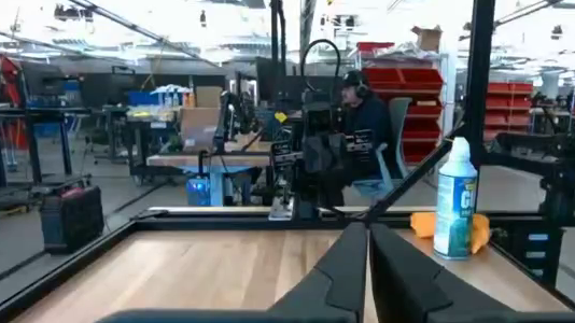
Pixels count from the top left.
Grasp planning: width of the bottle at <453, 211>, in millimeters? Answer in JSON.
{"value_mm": 64}
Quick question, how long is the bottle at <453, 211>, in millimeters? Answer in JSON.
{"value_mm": 217}
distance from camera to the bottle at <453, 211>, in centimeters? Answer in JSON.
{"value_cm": 61.3}
